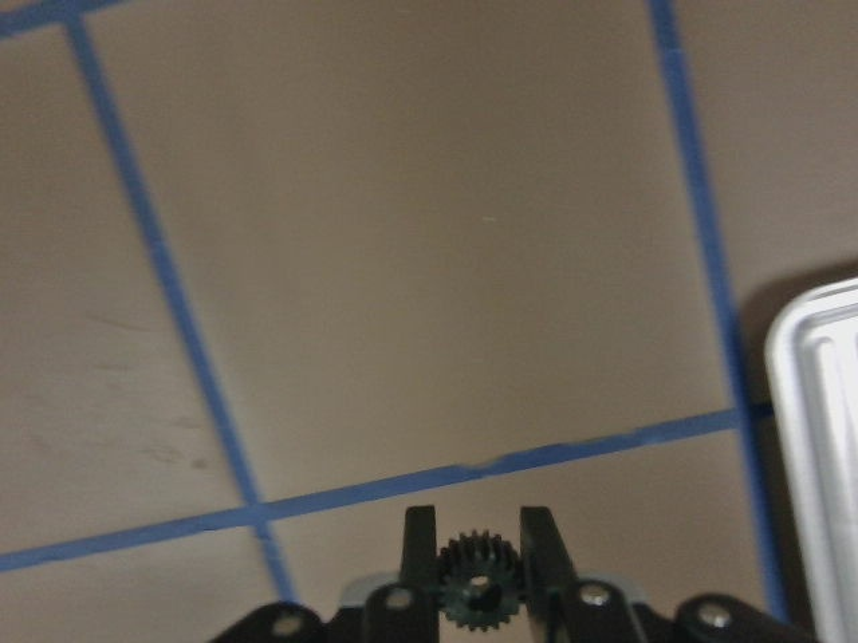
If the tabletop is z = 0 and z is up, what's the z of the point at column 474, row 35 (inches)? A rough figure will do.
0 inches
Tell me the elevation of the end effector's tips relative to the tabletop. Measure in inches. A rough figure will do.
5 inches
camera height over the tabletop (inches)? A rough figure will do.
11 inches
